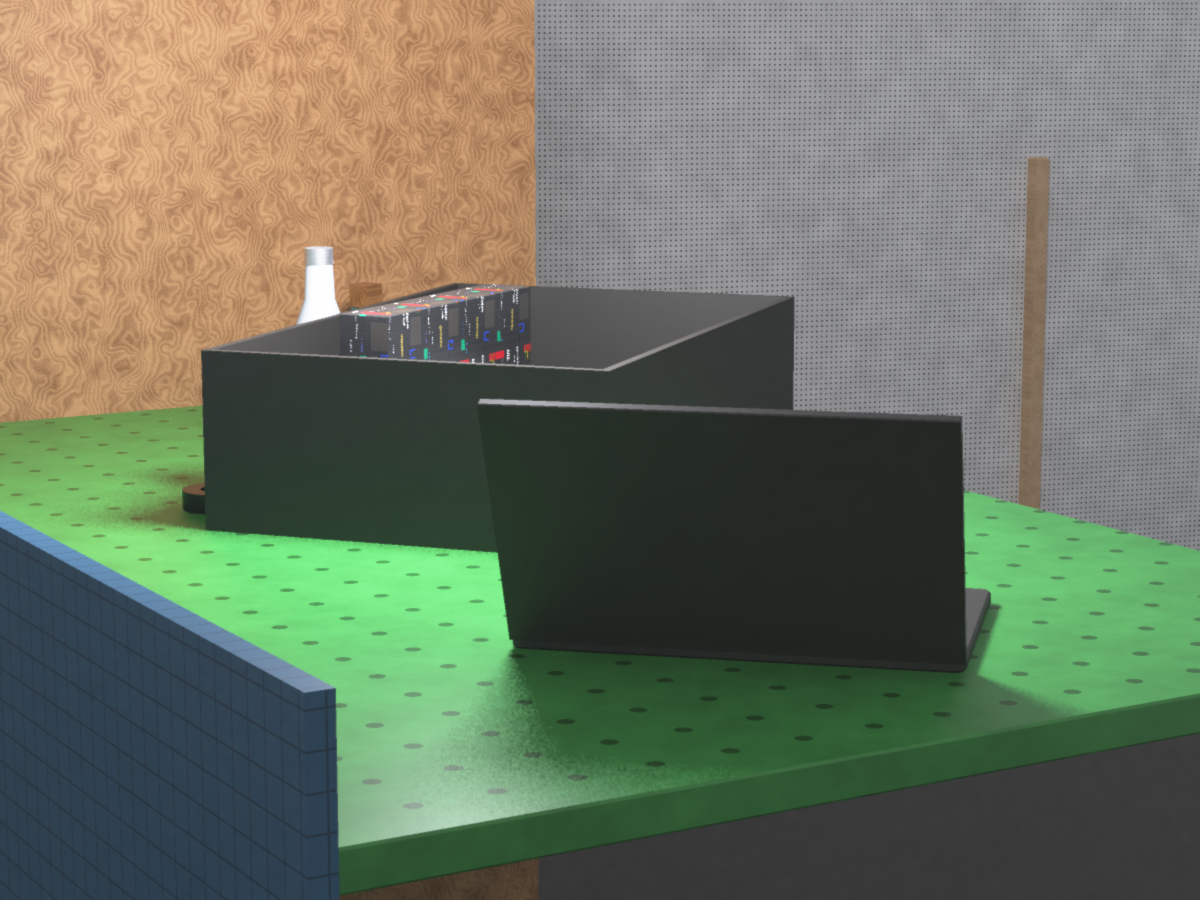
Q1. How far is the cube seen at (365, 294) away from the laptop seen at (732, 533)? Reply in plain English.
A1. Looks like 1.34 m.

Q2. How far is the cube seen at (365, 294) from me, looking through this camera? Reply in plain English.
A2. That's 3.20 m.

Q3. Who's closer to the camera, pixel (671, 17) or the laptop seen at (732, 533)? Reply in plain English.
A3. the laptop seen at (732, 533)

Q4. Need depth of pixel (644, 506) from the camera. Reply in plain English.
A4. The depth is 1.94 m.

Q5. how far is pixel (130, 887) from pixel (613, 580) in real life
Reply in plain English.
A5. Around 0.42 m.

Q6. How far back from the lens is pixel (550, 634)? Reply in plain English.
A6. Approximately 2.02 m.

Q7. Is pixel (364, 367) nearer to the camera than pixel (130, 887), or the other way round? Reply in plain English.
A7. The closer one is pixel (130, 887).

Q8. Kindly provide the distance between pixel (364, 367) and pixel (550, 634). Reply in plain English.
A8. My estimate is 0.46 m.

